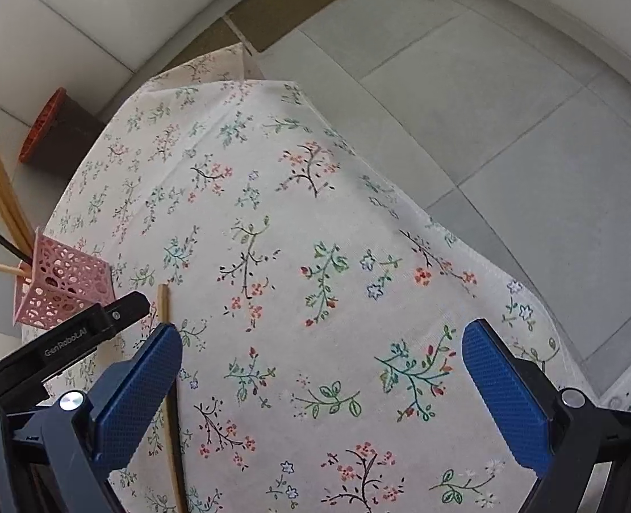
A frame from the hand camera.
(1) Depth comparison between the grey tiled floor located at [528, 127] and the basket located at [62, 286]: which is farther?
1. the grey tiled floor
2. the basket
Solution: 1
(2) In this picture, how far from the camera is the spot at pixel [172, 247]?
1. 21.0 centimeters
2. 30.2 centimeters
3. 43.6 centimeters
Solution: 2
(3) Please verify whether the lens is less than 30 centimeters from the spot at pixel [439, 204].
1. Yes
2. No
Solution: 2
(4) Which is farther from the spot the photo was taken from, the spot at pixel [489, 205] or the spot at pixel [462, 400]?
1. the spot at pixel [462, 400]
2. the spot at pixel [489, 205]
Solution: 2
